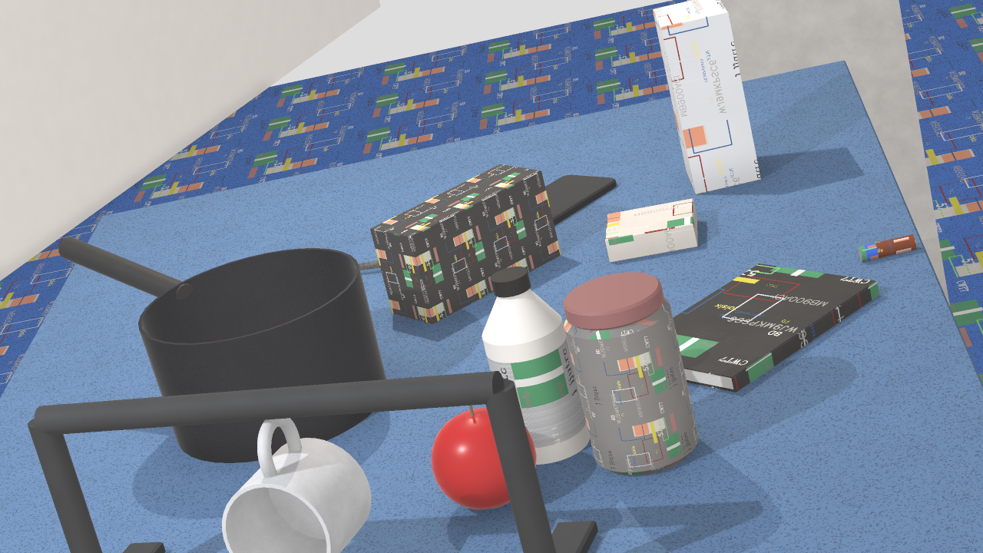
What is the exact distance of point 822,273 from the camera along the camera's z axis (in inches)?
76.90

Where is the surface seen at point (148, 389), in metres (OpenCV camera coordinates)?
(-0.326, 0.108, 2.102)

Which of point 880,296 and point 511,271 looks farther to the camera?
point 880,296

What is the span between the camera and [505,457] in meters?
1.521

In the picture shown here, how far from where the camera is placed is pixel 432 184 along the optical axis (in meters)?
2.478

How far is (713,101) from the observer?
2.219 meters

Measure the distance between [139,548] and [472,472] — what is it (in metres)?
0.289

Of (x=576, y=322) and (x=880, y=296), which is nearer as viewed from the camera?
(x=576, y=322)

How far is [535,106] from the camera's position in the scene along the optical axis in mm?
5840

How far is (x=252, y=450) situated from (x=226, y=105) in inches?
182.24

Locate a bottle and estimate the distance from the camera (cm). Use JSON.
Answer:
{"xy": [536, 365], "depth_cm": 173.0}

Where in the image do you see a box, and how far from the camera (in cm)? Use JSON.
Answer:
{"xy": [465, 242], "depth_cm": 210.1}

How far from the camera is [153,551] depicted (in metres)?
1.751

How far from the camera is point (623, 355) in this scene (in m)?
1.661

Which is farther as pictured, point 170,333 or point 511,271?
point 170,333

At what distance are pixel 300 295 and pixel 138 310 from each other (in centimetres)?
33.7

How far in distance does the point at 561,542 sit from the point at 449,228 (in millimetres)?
543

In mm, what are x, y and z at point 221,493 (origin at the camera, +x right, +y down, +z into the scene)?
(-226, 181, 1848)

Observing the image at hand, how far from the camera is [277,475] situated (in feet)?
5.164
